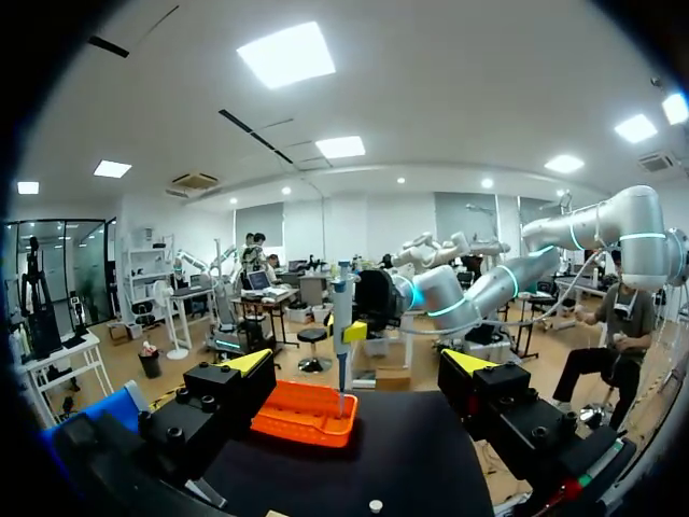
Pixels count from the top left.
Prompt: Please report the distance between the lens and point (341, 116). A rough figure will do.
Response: 2.1 meters

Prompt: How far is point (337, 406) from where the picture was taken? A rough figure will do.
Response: 0.5 meters

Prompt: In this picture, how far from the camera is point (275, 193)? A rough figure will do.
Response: 4.4 meters

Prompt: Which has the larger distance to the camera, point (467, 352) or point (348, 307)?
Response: Point (467, 352)

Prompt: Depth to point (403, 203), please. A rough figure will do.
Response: 4.9 meters

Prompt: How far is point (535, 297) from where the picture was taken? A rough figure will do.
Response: 1.7 meters

